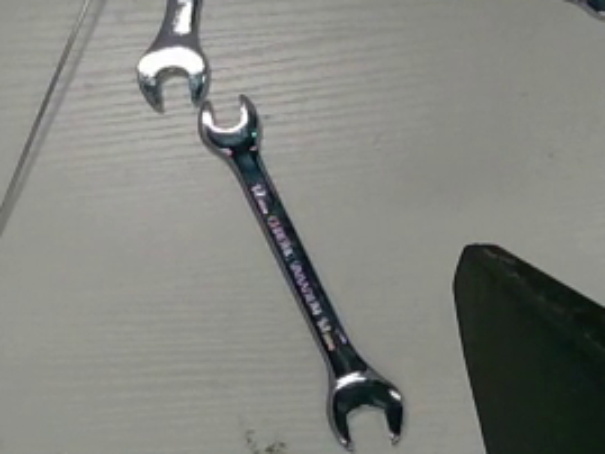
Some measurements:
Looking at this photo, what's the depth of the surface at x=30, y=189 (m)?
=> approx. 0.353 m
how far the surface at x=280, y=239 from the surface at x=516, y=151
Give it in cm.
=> approx. 9.8 cm
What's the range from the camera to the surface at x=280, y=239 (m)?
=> approx. 0.346 m
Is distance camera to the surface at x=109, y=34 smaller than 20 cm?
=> no
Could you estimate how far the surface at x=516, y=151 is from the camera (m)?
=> approx. 0.349 m
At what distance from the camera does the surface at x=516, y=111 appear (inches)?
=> approx. 13.8 in
